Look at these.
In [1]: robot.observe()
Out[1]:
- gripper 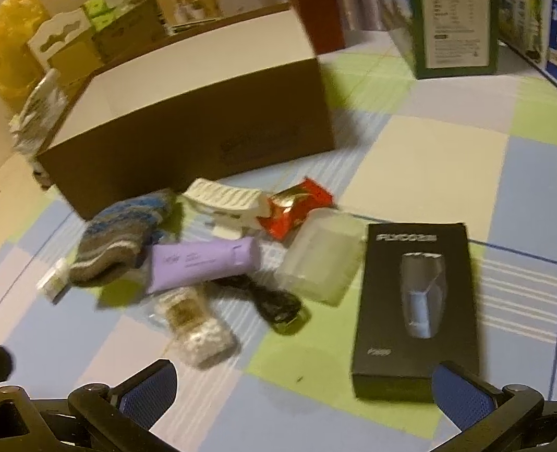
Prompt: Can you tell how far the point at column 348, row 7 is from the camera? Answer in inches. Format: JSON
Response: {"answer_in": 54.9}

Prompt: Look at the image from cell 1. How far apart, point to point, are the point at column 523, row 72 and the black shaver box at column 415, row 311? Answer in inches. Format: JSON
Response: {"answer_in": 18.7}

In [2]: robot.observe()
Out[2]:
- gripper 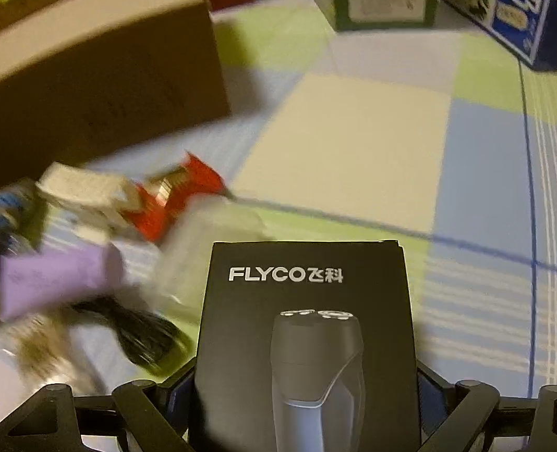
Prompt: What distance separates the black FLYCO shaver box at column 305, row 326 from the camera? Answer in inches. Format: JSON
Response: {"answer_in": 4.6}

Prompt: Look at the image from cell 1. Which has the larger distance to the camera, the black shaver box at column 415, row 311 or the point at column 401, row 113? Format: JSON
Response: {"answer": "point at column 401, row 113"}

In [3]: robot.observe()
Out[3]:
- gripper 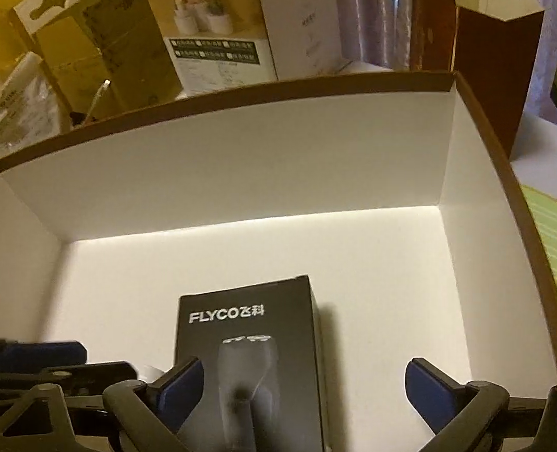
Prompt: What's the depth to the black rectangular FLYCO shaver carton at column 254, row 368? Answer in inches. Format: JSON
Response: {"answer_in": 7.3}

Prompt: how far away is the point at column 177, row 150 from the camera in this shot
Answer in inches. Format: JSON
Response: {"answer_in": 9.8}

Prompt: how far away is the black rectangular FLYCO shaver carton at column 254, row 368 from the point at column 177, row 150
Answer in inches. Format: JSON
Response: {"answer_in": 5.8}

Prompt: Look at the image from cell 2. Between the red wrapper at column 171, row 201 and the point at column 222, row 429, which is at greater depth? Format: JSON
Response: {"answer": "red wrapper at column 171, row 201"}

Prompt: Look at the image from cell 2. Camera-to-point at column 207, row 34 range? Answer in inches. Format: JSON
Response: {"answer_in": 10.8}

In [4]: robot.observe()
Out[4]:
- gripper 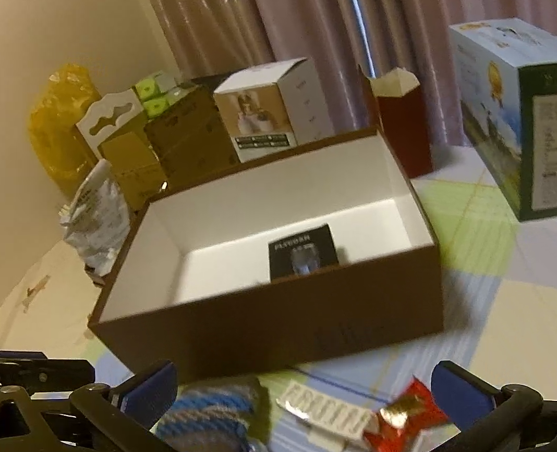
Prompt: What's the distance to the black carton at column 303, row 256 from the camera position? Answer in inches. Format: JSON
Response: {"answer_in": 17.3}

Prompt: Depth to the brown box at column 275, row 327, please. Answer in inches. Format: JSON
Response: {"answer_in": 13.5}

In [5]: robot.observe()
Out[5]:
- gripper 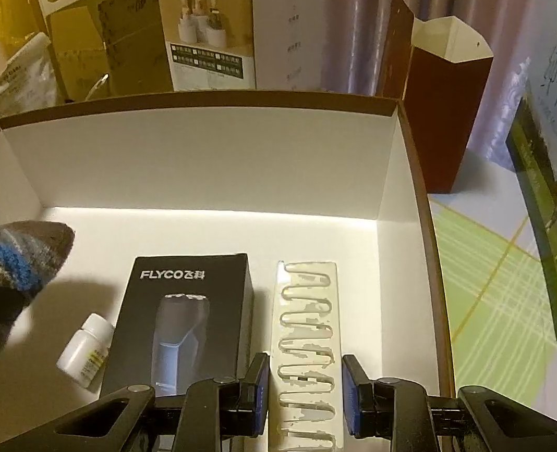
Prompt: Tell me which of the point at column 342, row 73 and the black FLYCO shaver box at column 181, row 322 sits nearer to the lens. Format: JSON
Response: {"answer": "black FLYCO shaver box at column 181, row 322"}

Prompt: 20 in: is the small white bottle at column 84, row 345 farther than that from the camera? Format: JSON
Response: {"answer": false}

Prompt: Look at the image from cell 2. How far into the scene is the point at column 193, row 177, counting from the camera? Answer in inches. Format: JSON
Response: {"answer_in": 10.7}

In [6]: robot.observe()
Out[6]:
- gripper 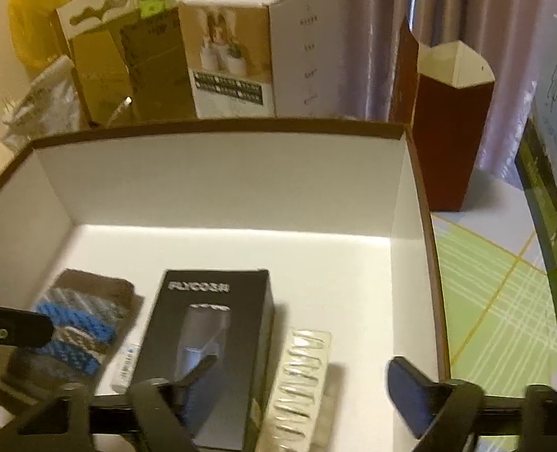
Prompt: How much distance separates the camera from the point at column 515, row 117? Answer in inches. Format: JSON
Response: {"answer_in": 40.9}

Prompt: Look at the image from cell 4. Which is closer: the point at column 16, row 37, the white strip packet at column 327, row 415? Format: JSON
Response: {"answer": "white strip packet at column 327, row 415"}

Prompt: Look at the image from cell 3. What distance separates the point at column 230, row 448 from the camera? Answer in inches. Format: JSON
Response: {"answer_in": 6.4}

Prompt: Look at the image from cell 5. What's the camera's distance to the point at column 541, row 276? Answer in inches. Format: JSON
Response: {"answer_in": 11.0}

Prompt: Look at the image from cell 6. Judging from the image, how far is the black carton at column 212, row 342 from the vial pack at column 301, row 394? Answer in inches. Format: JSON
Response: {"answer_in": 2.5}

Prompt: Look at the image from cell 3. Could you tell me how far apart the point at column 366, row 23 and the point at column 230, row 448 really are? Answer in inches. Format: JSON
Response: {"answer_in": 51.7}

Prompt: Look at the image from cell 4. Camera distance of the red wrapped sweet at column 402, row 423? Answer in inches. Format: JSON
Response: {"answer_in": 10.6}

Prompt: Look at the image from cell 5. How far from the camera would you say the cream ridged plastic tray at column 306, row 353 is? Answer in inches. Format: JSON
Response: {"answer_in": 4.9}

